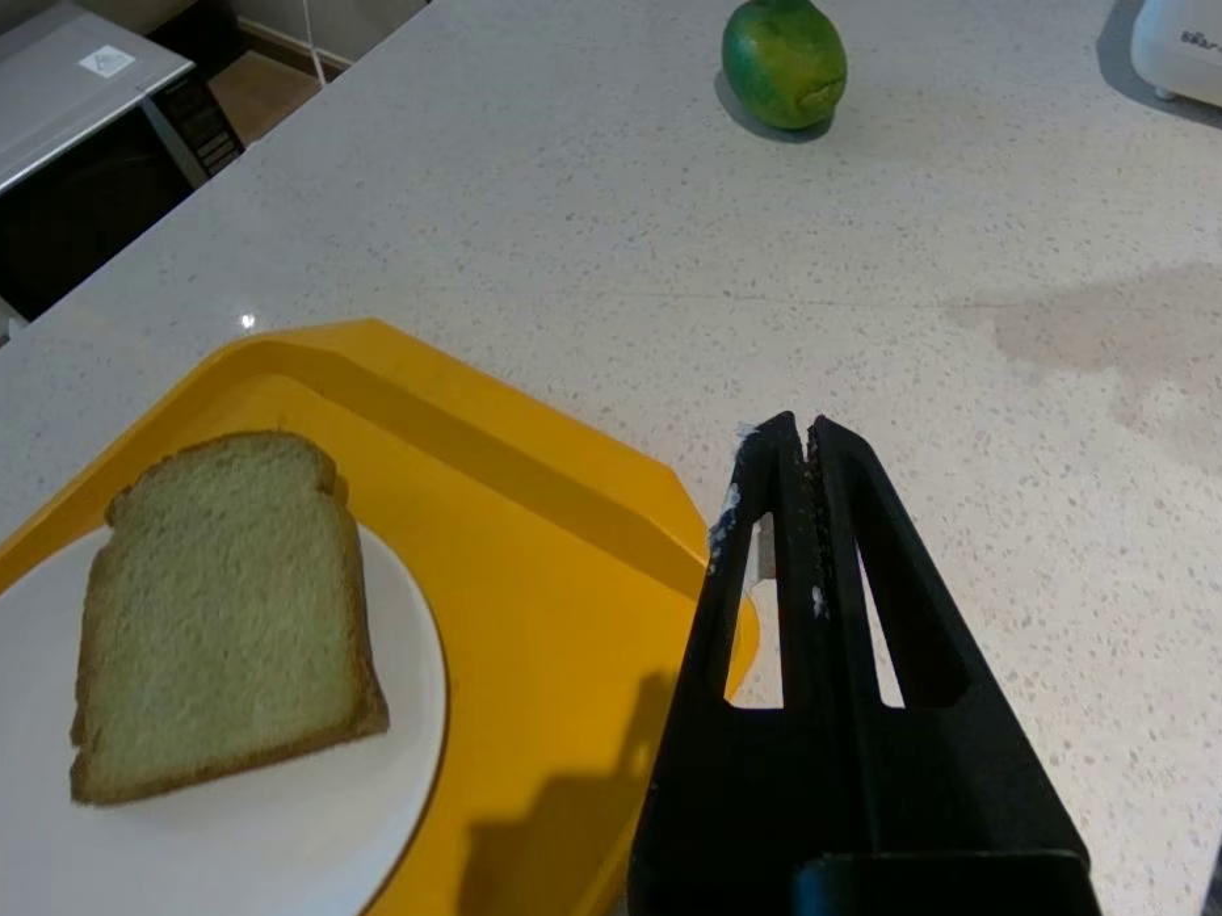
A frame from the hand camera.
1. How far away does the bread at (217, 610) sit from the point where this was shot? A rough figure will do. Tell me briefly.
The bread at (217, 610) has a depth from the camera of 33cm.
2. The bread at (217, 610) width? A rough figure will do. Tell me briefly.
The bread at (217, 610) is approximately 11cm in width.
